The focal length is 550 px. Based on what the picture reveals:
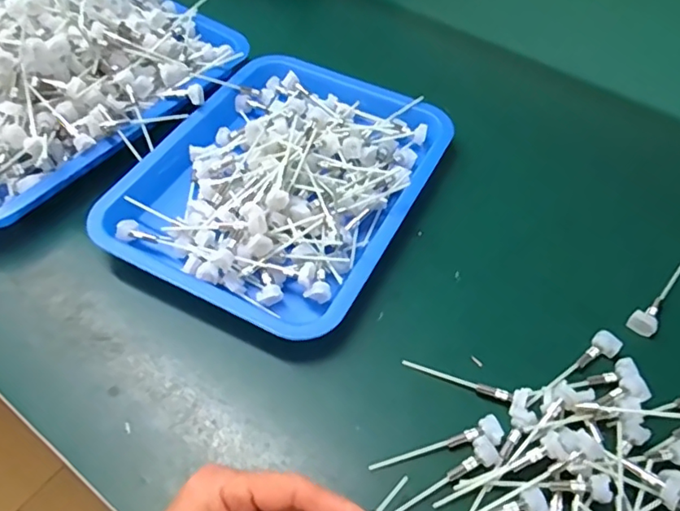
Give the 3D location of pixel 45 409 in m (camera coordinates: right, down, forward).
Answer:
(-0.200, 0.105, 0.378)

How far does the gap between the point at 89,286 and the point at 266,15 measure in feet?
1.490

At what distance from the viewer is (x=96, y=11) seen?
1.781 ft

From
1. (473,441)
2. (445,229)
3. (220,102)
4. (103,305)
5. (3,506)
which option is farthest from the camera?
(3,506)

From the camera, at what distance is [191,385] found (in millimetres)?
392

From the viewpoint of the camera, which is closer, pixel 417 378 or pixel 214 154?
pixel 417 378

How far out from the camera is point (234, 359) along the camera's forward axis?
40.6 cm

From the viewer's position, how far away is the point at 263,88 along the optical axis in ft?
1.862

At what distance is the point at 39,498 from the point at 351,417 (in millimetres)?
974

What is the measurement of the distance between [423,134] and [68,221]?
333 millimetres

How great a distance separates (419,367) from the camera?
402 millimetres

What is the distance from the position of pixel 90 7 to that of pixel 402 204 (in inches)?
14.25

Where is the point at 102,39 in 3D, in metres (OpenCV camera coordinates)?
(-0.222, -0.202, 0.519)

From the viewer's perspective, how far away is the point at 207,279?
1.388 ft

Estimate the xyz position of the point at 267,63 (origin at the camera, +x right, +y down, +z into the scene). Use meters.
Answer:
(-0.075, -0.197, 0.571)

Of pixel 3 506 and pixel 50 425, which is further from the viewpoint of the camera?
pixel 3 506

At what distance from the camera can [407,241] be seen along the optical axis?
1.537 ft

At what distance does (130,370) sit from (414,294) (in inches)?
8.62

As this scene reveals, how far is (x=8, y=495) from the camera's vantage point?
1.063 metres

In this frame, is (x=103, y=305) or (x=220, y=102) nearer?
(x=103, y=305)

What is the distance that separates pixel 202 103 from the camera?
1.724 feet

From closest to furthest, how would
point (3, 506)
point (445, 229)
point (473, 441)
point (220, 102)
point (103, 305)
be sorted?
point (473, 441) < point (103, 305) < point (445, 229) < point (220, 102) < point (3, 506)

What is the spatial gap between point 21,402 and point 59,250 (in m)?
0.136
